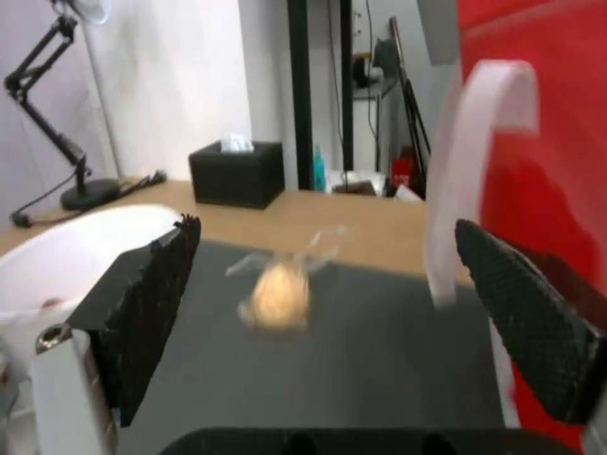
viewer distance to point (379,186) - 48.6 in.
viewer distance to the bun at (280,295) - 15.1 in.
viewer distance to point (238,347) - 14.9 in.
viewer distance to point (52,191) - 45.3 in.
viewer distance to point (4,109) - 41.6 in.
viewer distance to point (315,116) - 41.9 in.
